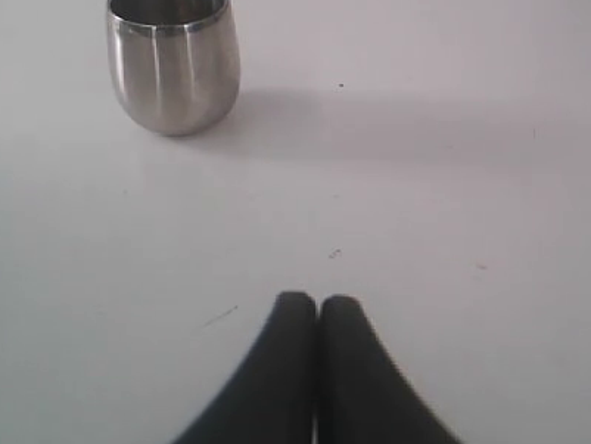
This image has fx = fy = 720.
distant one of the spot at pixel <333, 6>, the spot at pixel <72, 106>: spot at pixel <333, 6>
the spot at pixel <492, 401> camera distance (cm): 29.8
the spot at pixel <249, 329> vs the spot at pixel <547, 14> farther: spot at pixel <547, 14>
distance the spot at pixel <547, 14> to the spot at pixel <156, 39> (cm): 32.9
the spot at pixel <156, 39> distance from lens (cm): 38.3
depth of the spot at pixel <24, 136> (cm): 43.9
